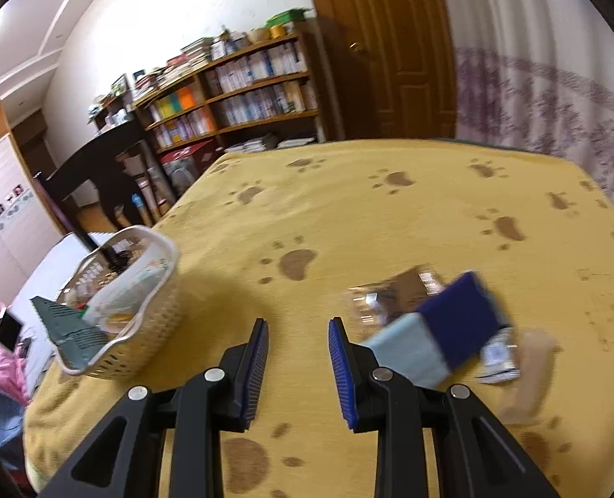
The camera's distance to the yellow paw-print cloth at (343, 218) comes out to 30.4 centimeters.
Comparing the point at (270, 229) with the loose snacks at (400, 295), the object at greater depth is the point at (270, 229).
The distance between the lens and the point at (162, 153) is 206.3 centimeters.
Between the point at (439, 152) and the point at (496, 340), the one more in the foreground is the point at (496, 340).
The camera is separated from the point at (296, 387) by 17.3 centimeters.
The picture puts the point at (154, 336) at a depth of 19.3 centimeters.
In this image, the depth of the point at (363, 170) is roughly 37.6 centimeters.
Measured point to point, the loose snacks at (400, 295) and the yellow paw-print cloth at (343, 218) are 13.9 centimeters apart.
